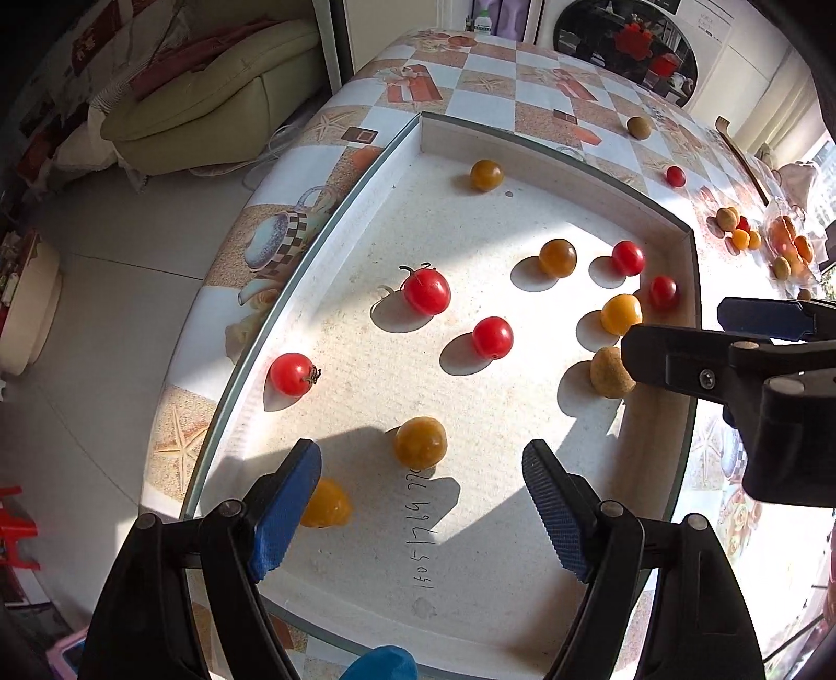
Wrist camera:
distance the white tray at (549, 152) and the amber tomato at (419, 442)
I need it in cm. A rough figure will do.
~19 centimeters
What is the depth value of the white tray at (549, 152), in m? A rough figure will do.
~0.17 meters
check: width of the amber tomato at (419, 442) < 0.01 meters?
Nope
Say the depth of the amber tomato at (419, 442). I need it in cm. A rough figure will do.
~13 centimeters
